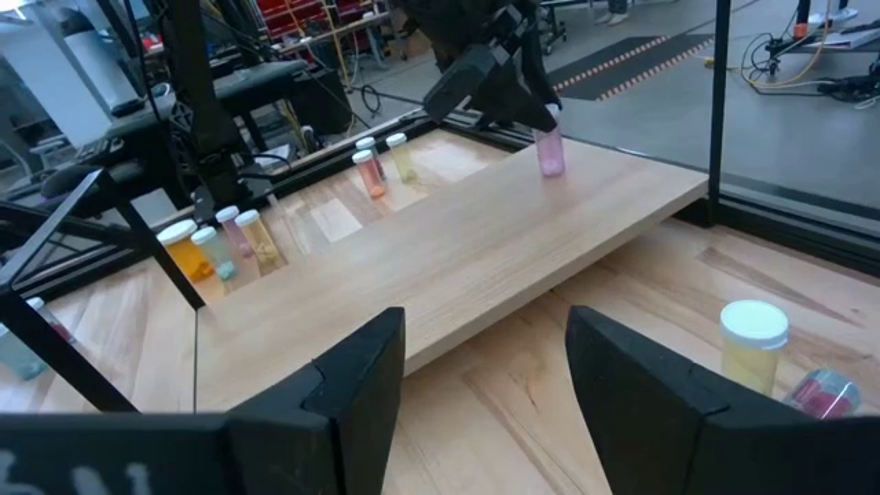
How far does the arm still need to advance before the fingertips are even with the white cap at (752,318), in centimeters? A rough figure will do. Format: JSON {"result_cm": 8}
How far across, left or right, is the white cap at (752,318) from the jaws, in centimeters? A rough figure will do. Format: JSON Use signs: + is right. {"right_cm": 13}
